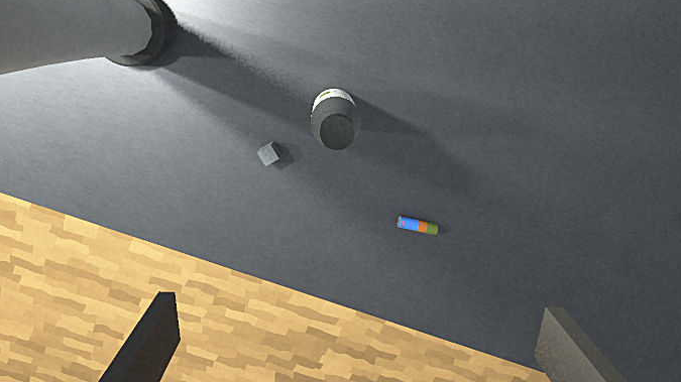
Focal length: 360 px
The gap between the jaw tips and the bottle is about 8.2 inches.
The in-plane displacement between the gripper axis and the point at <319, 88> amounts to 0.8 inches left and 1.0 inches up.
Compared with the fingertips, the cube sits off to the side by 3.2 inches left.
The remaining forward travel before the fingers are even with the cube is 12.7 inches.
The approach-axis offset between the TCP and the battery is 12.9 inches.
The gripper's remaining advance to be level with the point at <384, 296> is 13.4 inches.
The straight-line distance between the gripper tips and the point at <488, 147> is 15.6 inches.
From the hand's current position, the battery is to the right.
